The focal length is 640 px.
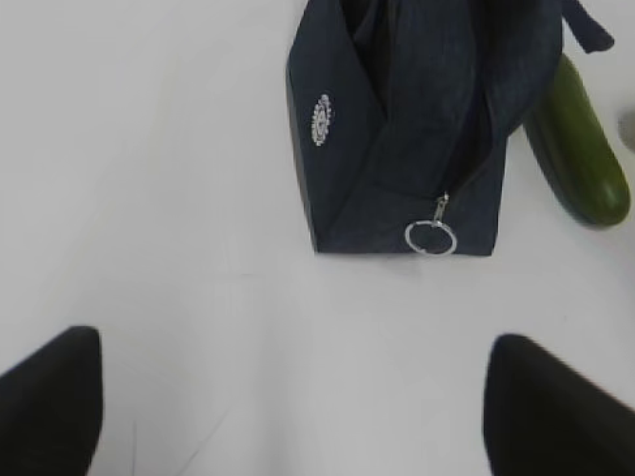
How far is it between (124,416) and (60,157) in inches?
12.26

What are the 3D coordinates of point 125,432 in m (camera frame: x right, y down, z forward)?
(-0.031, 0.032, 0.106)

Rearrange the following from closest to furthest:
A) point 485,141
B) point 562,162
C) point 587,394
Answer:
point 587,394 → point 485,141 → point 562,162

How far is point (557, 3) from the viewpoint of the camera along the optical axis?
26.0cm

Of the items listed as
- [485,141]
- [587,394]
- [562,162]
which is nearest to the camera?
[587,394]

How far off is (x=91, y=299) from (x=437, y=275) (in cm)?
17.9

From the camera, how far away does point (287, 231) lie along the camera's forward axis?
0.356 metres

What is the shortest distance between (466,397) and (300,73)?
31.0cm

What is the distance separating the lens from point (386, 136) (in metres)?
0.279

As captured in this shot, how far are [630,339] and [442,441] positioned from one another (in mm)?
112

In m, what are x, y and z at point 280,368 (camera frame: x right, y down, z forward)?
(-0.017, 0.061, 0.308)

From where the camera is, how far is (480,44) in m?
0.265

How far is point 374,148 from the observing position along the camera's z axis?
0.285m

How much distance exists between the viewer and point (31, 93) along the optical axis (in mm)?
412

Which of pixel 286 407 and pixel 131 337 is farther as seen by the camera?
pixel 286 407

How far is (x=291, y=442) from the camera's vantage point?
28.7cm

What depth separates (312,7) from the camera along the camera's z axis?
14.77 inches

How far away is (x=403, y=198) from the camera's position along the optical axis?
0.974ft

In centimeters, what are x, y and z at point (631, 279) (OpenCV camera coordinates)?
(16.4, 2.1, 35.0)

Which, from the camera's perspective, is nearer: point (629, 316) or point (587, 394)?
point (587, 394)

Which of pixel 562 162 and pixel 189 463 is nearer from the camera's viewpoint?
pixel 189 463

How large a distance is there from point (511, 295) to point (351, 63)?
145mm
